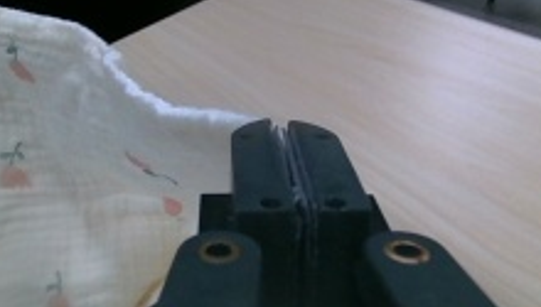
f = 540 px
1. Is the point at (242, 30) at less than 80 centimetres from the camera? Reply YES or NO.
YES
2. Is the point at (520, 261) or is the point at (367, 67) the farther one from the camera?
The point at (367, 67)
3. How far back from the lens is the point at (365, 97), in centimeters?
47.3 centimetres
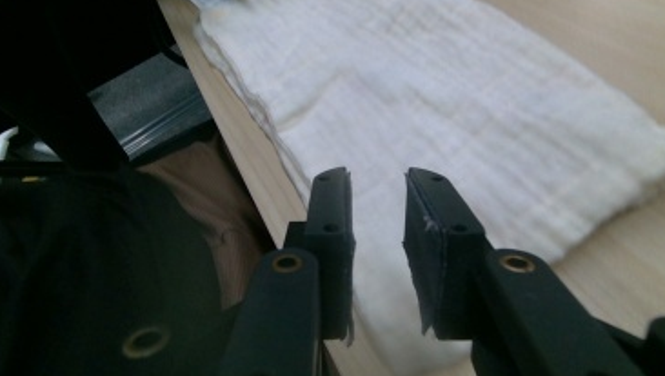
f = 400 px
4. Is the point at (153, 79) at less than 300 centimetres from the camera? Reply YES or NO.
YES
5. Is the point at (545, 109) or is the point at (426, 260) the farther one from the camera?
The point at (545, 109)
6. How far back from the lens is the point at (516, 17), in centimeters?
21.3 centimetres
